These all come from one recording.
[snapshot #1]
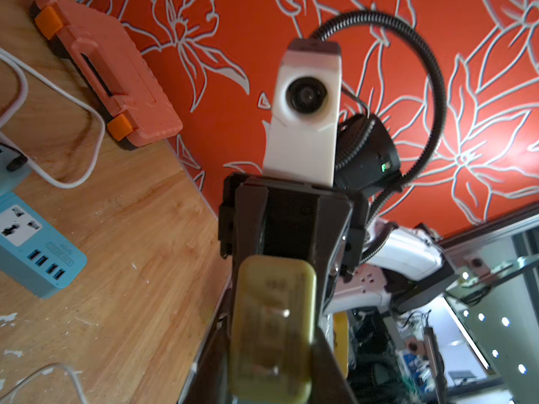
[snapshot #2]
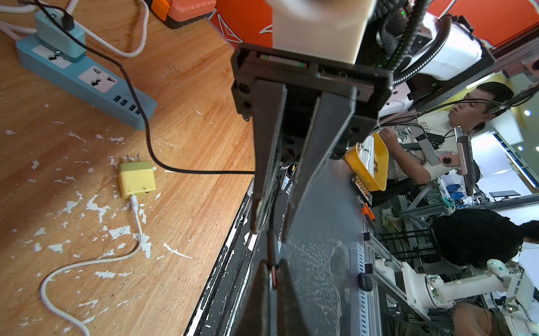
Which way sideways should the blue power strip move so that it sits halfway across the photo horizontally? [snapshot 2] Right.
